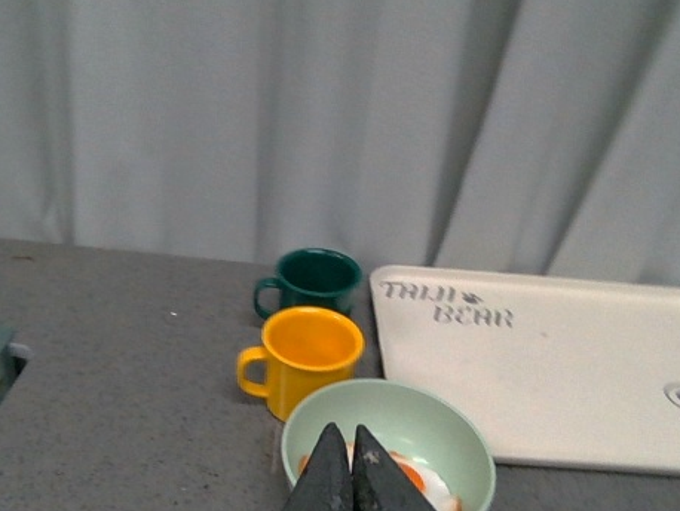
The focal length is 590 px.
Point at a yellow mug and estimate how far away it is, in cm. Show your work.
Pixel: (311, 349)
Opposite edges: (266, 401), (338, 312)
Span in the image = sqrt((338 - 266)^2 + (401 - 312)^2) = 114 px
Physical span: about 9.0 cm
Depth = focal length * physical span / span in the image = 590 * 9.0 / 114 = 46.6 cm
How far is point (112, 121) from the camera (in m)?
0.585
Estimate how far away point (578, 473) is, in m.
0.454
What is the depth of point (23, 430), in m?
0.448
